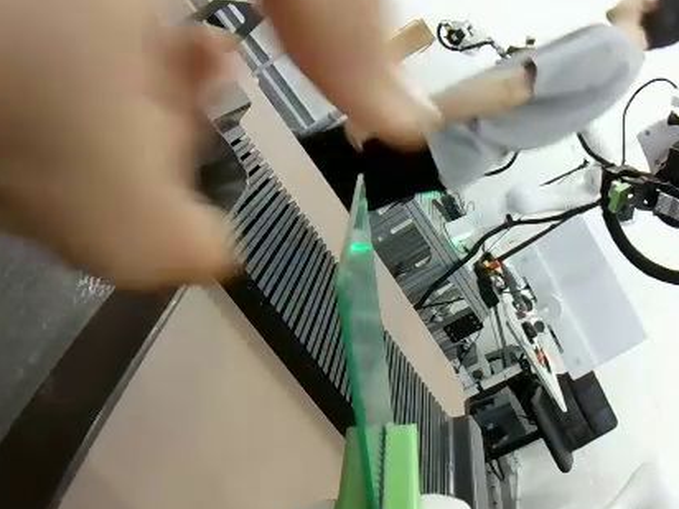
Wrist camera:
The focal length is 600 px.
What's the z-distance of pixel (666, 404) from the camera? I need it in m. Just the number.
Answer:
3.18
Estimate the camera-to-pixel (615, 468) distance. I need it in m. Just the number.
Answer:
3.06
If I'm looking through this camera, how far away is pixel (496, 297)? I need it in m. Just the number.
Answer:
2.40
